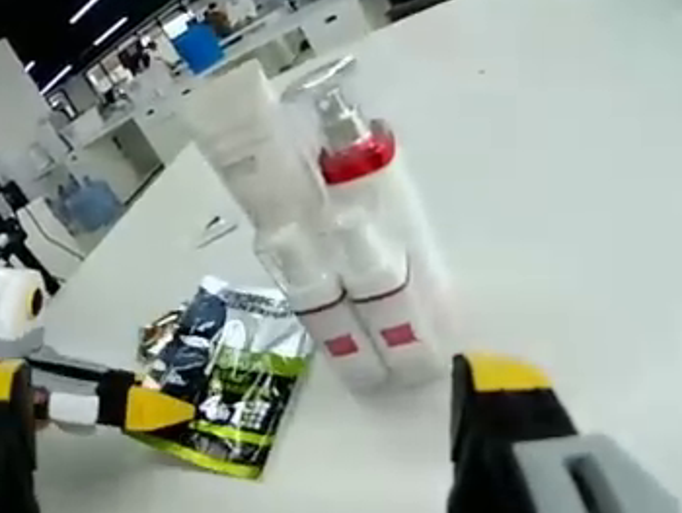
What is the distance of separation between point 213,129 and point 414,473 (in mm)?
202

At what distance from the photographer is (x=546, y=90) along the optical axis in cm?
38.4

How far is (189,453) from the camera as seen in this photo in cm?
23.3

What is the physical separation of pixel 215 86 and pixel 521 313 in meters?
0.21

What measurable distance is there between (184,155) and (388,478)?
0.89 metres

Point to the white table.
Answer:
[634, 166]

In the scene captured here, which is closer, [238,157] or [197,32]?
[238,157]

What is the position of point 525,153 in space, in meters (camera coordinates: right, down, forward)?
(0.167, -0.081, 0.330)

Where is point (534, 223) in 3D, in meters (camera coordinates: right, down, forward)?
(0.141, -0.017, 0.271)

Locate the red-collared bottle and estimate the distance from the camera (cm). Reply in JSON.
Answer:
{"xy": [371, 215], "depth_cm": 17.0}

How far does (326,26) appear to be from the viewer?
2.09 metres

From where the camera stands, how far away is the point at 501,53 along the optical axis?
0.50 m

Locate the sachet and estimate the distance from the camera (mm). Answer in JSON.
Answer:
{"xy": [234, 381], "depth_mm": 260}

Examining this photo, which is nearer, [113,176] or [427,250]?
[427,250]

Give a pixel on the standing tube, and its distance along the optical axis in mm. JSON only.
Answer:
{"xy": [248, 162], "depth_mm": 199}

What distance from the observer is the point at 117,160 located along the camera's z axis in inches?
130.22

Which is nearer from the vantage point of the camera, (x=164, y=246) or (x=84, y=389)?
(x=84, y=389)

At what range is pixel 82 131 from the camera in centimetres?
307.3

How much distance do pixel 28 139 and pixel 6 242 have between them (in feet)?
12.06

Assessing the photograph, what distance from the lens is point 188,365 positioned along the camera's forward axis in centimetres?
27.1

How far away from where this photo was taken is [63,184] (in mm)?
3159
